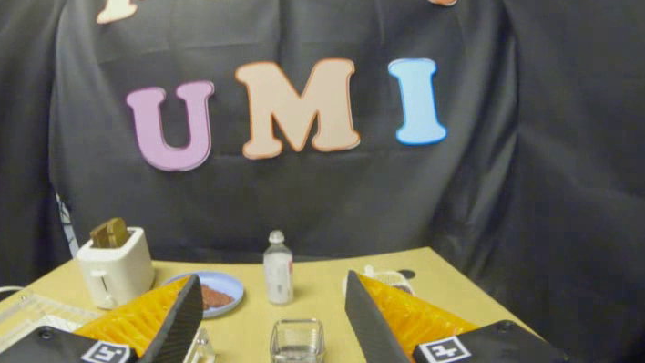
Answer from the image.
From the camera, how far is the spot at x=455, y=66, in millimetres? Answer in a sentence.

The distance from the camera to the spot at x=455, y=66 is 907 mm.

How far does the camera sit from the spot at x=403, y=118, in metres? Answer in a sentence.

The z-distance from the camera to the spot at x=403, y=118 is 0.914 m.

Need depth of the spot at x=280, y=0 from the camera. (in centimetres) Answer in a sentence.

The range from the camera to the spot at x=280, y=0 is 83.9 cm.

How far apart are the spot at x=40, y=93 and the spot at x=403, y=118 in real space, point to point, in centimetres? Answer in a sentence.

The vector from the spot at x=40, y=93 to the spot at x=403, y=118 has a length of 136.3 cm.

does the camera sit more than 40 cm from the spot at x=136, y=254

yes

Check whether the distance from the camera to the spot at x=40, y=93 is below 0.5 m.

no

